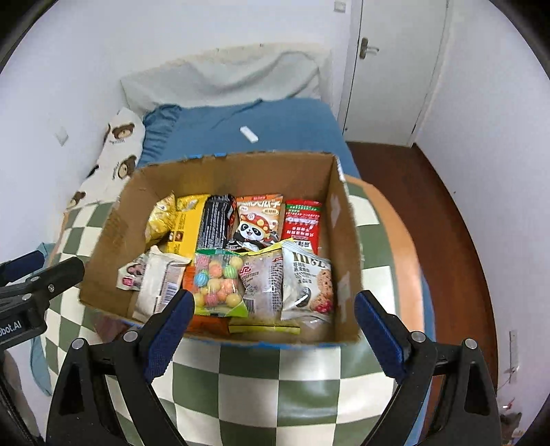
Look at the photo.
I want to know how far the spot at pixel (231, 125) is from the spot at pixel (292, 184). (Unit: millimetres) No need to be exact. Approx. 1020mm.
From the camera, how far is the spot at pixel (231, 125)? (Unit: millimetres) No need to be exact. Approx. 1137mm.
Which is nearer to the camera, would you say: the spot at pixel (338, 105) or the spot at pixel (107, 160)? The spot at pixel (107, 160).
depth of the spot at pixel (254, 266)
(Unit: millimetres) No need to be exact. Approx. 267mm.
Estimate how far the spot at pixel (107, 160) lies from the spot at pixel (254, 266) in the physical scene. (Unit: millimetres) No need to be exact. Approx. 1244mm.
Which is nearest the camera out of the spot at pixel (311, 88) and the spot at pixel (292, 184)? The spot at pixel (292, 184).
